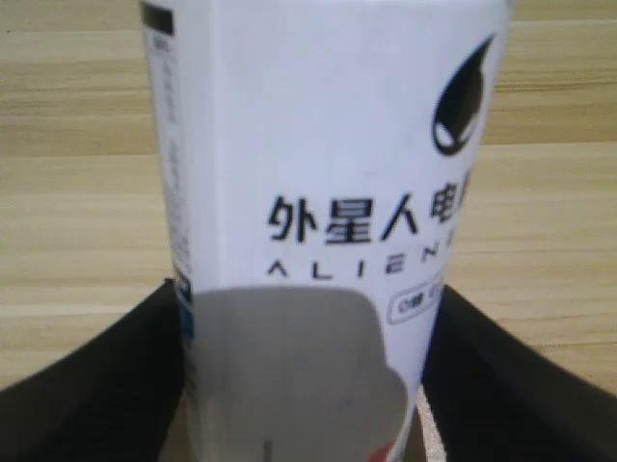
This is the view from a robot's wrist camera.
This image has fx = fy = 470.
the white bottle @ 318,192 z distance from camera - 2.7 in
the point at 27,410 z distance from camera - 2.5 in
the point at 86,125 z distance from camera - 9.2 in
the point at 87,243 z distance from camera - 8.0 in
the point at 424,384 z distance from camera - 4.6 in
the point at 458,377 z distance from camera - 3.8 in
